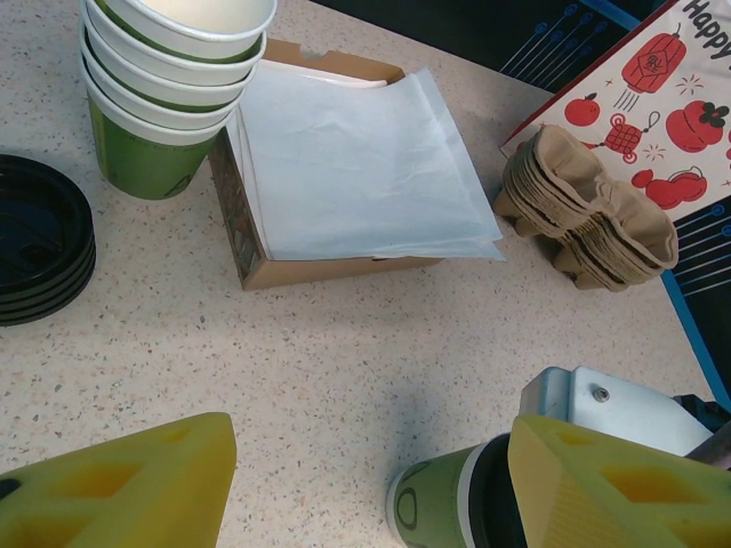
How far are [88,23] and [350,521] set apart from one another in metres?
0.338

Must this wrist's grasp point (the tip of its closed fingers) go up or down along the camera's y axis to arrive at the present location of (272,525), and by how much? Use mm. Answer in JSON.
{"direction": "down", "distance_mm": 132}

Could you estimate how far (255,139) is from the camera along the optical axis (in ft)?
1.196

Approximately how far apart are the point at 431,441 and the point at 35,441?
0.279 metres

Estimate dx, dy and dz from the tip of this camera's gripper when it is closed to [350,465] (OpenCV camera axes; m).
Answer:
(-0.013, 0.110, 0.241)

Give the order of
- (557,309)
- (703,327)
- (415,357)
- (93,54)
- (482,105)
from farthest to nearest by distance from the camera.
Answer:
(703,327)
(482,105)
(557,309)
(415,357)
(93,54)

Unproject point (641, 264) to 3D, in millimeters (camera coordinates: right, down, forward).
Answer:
(306, -10, 489)

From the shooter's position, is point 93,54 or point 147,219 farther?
point 147,219

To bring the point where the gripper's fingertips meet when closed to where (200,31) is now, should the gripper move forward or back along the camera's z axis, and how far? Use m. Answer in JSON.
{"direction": "forward", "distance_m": 0.101}

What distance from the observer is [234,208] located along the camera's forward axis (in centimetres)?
33.8

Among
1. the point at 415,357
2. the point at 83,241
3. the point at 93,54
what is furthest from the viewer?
the point at 415,357

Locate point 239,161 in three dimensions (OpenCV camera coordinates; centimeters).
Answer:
(-9.9, -8.8, 35.0)

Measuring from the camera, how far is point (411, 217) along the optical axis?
1.321 feet

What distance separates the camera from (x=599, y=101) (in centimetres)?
52.2

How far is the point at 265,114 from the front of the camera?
380 mm

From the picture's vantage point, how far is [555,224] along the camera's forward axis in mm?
506

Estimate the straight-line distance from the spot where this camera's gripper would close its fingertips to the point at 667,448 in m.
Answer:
0.140

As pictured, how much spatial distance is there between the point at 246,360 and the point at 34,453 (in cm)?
13.2

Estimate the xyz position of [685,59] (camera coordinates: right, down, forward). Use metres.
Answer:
(0.333, -0.222, 0.458)

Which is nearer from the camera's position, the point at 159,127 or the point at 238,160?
the point at 159,127

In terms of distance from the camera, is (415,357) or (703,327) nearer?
(415,357)

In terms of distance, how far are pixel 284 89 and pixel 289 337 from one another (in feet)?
0.736

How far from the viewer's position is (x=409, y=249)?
0.368 meters

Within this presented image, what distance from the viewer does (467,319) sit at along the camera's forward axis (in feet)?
1.498

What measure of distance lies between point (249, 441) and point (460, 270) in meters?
0.280

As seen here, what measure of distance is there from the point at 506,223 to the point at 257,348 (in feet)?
1.184

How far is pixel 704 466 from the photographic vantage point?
0.068 metres
